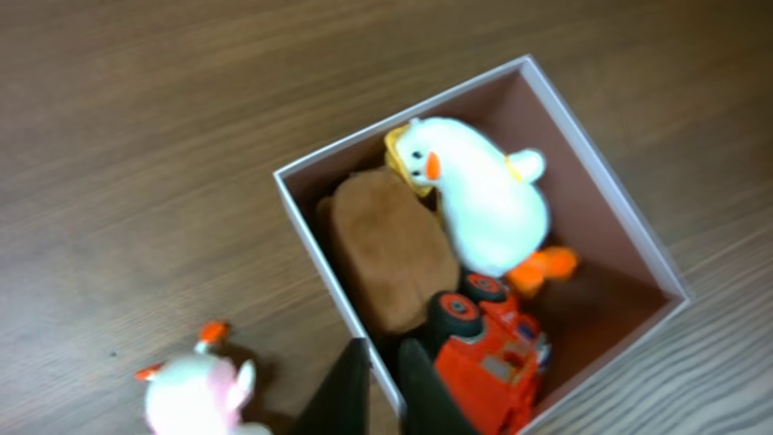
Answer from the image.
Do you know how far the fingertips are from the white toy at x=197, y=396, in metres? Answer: roughly 0.190m
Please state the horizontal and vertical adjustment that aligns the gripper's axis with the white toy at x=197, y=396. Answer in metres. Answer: left: 0.112m, then down: 0.125m
